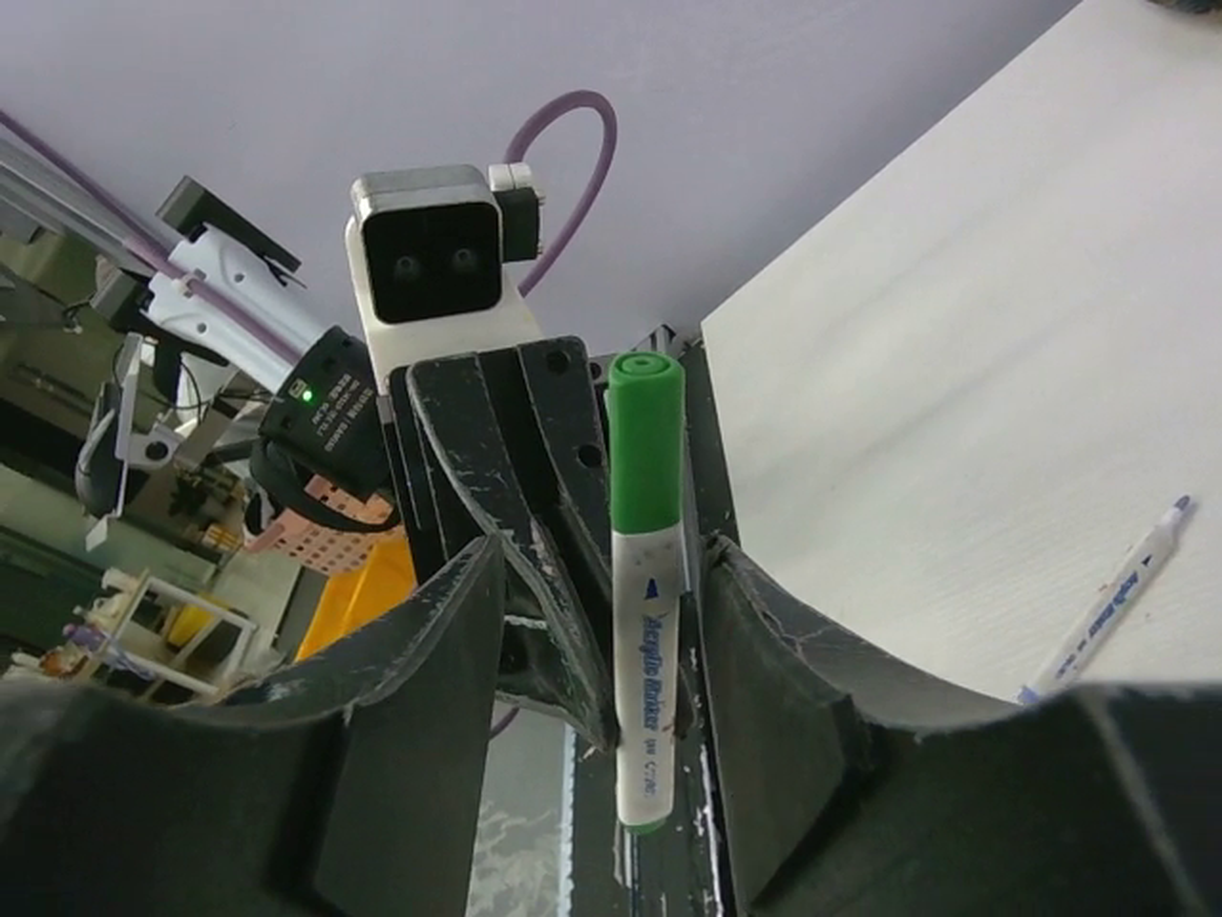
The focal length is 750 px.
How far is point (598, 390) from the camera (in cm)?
22.7
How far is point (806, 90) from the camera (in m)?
0.64
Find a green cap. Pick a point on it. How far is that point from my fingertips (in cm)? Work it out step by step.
Where the fingertips would meet: pixel (601, 545), depth ~ 14.9 cm
Green cap: pixel (646, 381), depth ~ 11.3 cm
Ahead = object depth - fingertip depth = 11.3 - 14.9 = -3.6 cm
Right of the fingertips ~ 0.7 cm
Down from the fingertips ~ -2.9 cm
Straight-line distance = sqrt(ahead**2 + right**2 + down**2) = sqrt((-3.6)**2 + 0.7**2 + (-2.9)**2) = 4.7 cm
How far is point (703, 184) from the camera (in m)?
0.69
